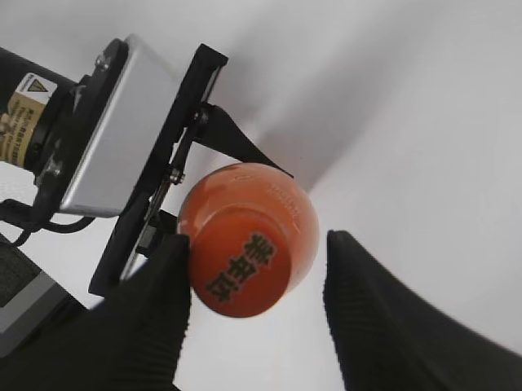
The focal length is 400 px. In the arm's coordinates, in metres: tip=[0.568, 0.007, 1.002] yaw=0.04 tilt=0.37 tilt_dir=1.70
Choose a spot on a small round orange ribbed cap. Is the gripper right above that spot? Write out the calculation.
Small round orange ribbed cap: pixel (246, 239)
Spot straight below the gripper: (258, 264)
Error right in the picture ≈ -0.004 m
Error up in the picture ≈ 0.010 m
Picture right, in the arm's axes = (cos(yaw), sin(yaw)) = (cos(0.04), sin(0.04)) = (0.999, 0.040)
Picture up, in the arm's axes = (-sin(yaw), cos(yaw)) = (-0.040, 0.999)
Move = error right × picture right + error up × picture up = -0.004 × (0.999, 0.040) + 0.010 × (-0.040, 0.999) = (-0.004, 0.010) m
Target = tip + move = (0.568, 0.007) + (-0.004, 0.010) = (0.564, 0.017) m
Length of the move = √((-0.004)² + 0.010²) = 0.011 m
Lined up (within 0.02 m)? 0.011 < 0.02, so yes
